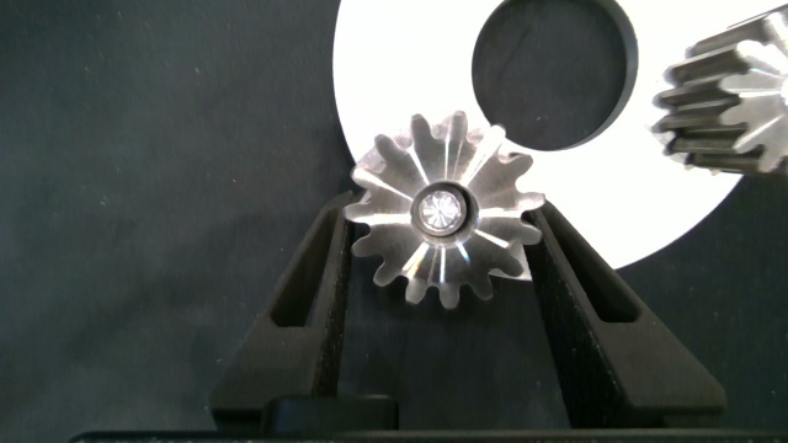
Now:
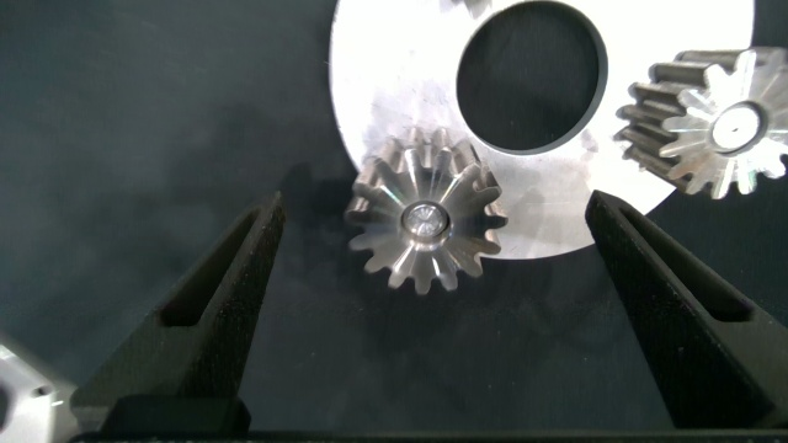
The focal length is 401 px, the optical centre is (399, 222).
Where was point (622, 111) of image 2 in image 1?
[659, 97]
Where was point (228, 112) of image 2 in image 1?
[224, 116]
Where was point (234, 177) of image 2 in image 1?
[225, 190]
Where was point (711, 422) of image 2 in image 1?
on the gripper
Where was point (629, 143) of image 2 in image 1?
[672, 134]
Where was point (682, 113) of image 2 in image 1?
[743, 72]
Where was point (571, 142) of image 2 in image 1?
[606, 134]
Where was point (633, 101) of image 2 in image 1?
[671, 86]
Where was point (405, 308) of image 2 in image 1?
[419, 349]
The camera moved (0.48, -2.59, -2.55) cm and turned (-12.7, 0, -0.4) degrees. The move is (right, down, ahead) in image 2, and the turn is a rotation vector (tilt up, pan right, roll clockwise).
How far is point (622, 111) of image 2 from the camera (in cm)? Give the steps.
Match in image 1: (659, 97)
Lens distortion: small
With the camera's turn undone = (659, 97) rotated by (12.7, 0, 0.4) degrees = (687, -8)
Parallax in y = -8 - 111 = -119 px
Pixels from centre = -8 - 222 = -230 px
Depth = (focal length * move down - pixels from centre * move ahead) / parallax = (401 * (-2.59) - (-230) * (-2.55)) / (-119) = (-1038.59 - 586.5) / (-119) = -1625.09 / (-119) = 13.7 cm
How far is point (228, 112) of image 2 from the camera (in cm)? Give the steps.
Match in image 1: (224, 116)
Lens distortion: small
With the camera's turn undone = (224, 116) rotated by (12.7, 0, 0.4) degrees = (209, 12)
Parallax in y = 12 - 112 = -100 px
Pixels from centre = 12 - 222 = -210 px
Depth = (focal length * move down - pixels from centre * move ahead) / parallax = (401 * (-2.59) - (-210) * (-2.55)) / (-100) = (-1038.59 - 535.5) / (-100) = -1574.09 / (-100) = 15.7 cm
